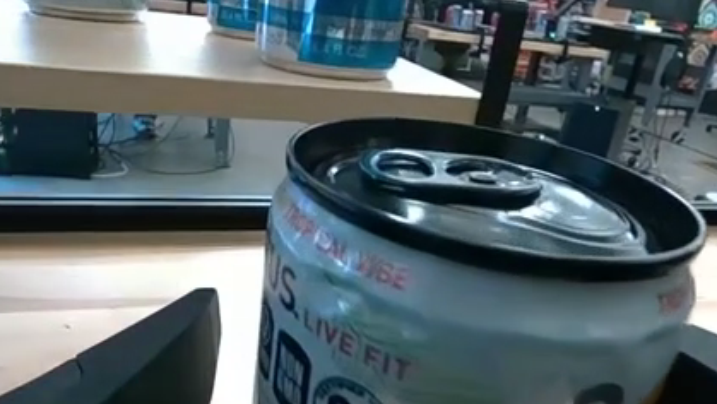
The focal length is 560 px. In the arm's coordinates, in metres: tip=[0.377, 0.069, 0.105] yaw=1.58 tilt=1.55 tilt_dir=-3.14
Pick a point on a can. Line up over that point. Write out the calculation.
Can: at (468, 343)
Where the gripper would land: below the picture
Offset right in the picture: about 0.000 m
Offset up in the picture: about -0.044 m, ignoring height (the point only appears above the landing spot because of the viewpoint)
Picture right, in the arm's axes = (cos(yaw), sin(yaw)) = (cos(1.58), sin(1.58)) = (-0.009, 1.000)
Picture up, in the arm's axes = (-sin(yaw), cos(yaw)) = (-1.000, -0.009)
Move = offset right * picture right + offset up * picture up = 0.000 * (-0.009, 1.000) + (-0.044) * (-1.000, -0.009) = (0.044, 0.000) m
Goal = tip + move = (0.377, 0.069) + (0.044, 0.000) = (0.421, 0.069) m
Length of the move = sqrt(0.044^2 + 0.000^2) = 0.044 m
Lined up before moving (within 0.02 m)? 0.044 >= 0.02, so no
